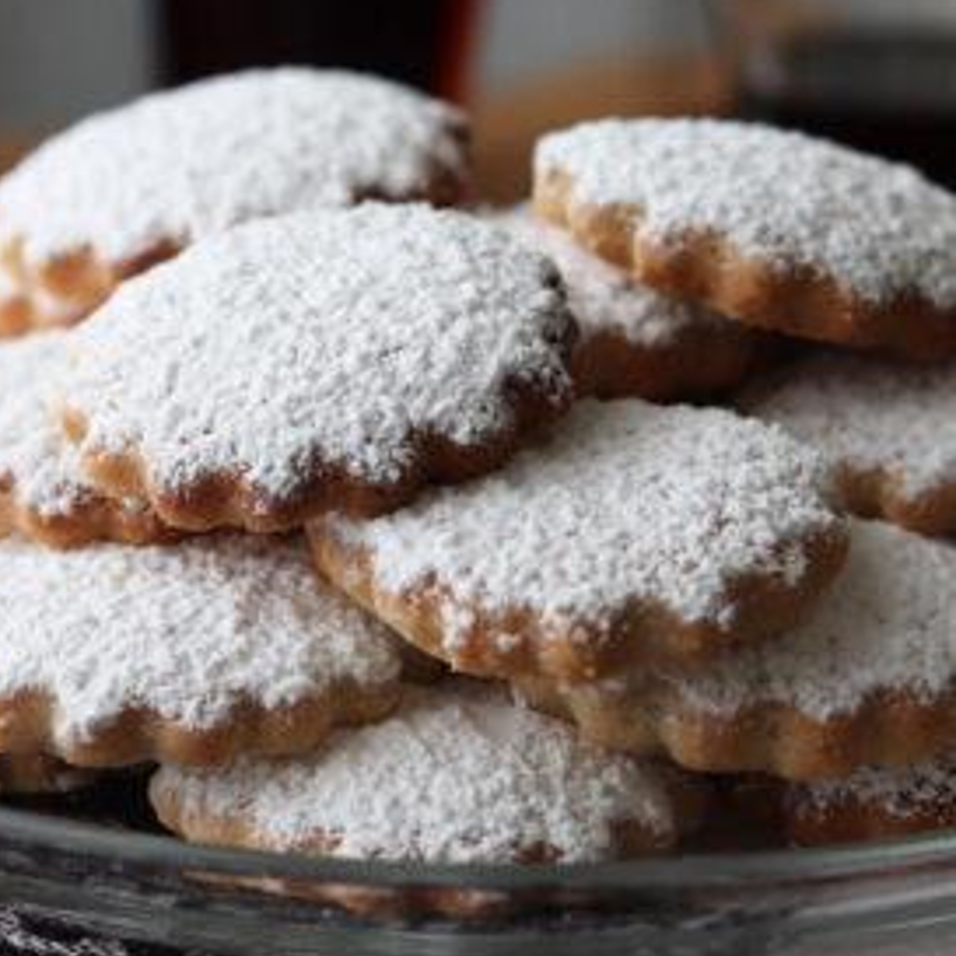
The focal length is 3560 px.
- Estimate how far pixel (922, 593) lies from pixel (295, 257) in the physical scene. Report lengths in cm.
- Just about 8.0 cm.
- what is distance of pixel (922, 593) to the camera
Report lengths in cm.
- It's roughly 39.6 cm from the lens.
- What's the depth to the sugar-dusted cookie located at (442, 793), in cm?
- 38.2 cm or so.
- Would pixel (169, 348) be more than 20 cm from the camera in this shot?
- Yep
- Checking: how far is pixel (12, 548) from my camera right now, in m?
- The camera is 0.408 m from pixel (12, 548).
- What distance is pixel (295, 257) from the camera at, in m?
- Looks like 0.409 m.
